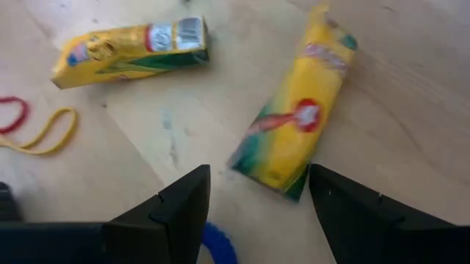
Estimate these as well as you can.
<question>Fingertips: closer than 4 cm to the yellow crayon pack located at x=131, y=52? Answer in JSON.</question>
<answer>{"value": false}</answer>
